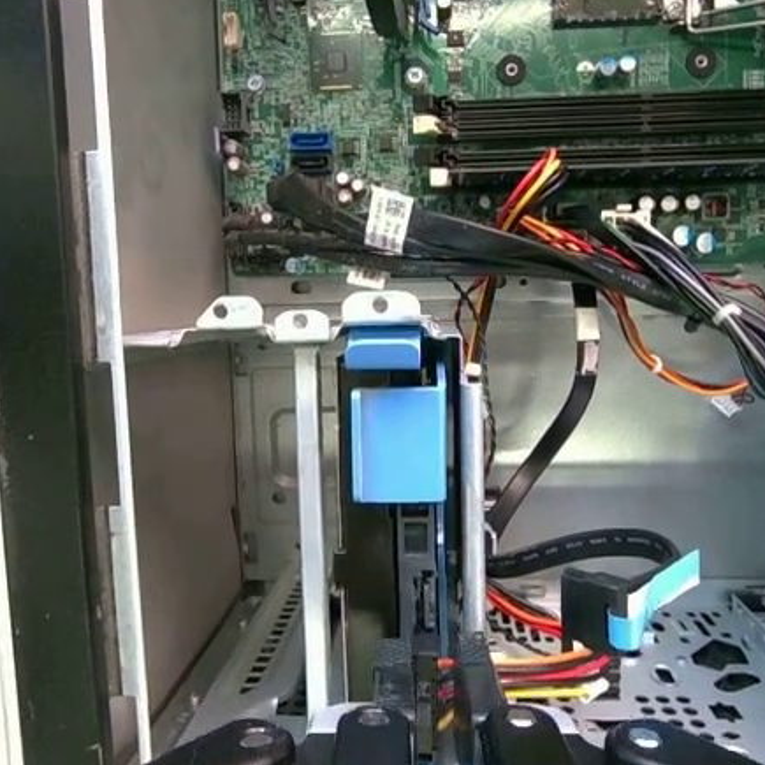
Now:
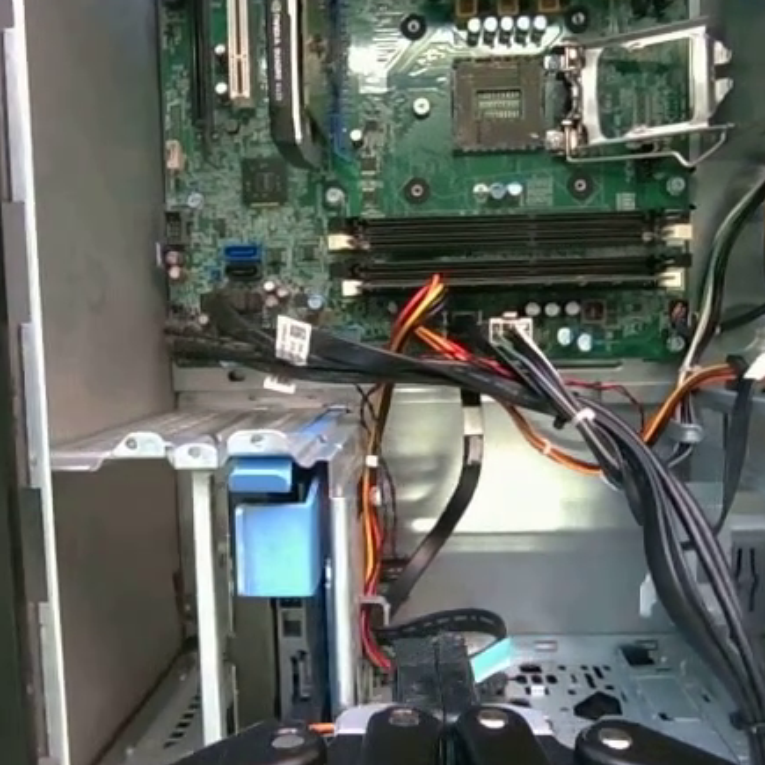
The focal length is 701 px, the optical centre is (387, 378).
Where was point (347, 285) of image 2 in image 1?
[435, 174]
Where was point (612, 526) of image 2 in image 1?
[720, 459]
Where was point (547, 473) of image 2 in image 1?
[649, 400]
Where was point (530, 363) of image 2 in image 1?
[659, 253]
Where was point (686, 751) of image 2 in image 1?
on the gripper
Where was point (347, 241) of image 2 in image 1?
[434, 124]
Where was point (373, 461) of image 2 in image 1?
[474, 369]
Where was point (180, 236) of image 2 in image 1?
[239, 122]
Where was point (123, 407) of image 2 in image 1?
[180, 309]
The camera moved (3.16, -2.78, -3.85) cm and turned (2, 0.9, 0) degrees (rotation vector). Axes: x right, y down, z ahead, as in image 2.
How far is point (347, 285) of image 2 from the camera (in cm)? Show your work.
Same point in image 1: (435, 174)
Lens distortion: small
With the camera's turn undone = (435, 174) rotated by (-2, -0.9, 0) degrees = (424, 200)
Disparity in y = 200 - 285 = -85 px
Pixels from centre = 200 - 378 = -178 px
Depth = (focal length × move down - pixels from centre × move ahead) / disparity = (701 × (-2.78) - (-178) × (-3.85)) / (-85) = (-1948.78 - 685.3) / (-85) = -2634.08 / (-85) = 31.0 cm
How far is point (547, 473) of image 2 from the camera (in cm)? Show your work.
Same point in image 1: (649, 400)
Lens distortion: small
With the camera's turn undone = (649, 400) rotated by (-2, -0.9, 0) degrees = (637, 424)
Disparity in x = 637 - 547 = 90 px
Pixels from centre = 637 - 387 = 250 px
Depth = (focal length × move right - pixels from centre × move ahead) / disparity = (701 × 3.16 - 250 × (-3.85)) / 90 = (2215.16 - (-962.5)) / 90 = 3177.66 / 90 = 35.3 cm
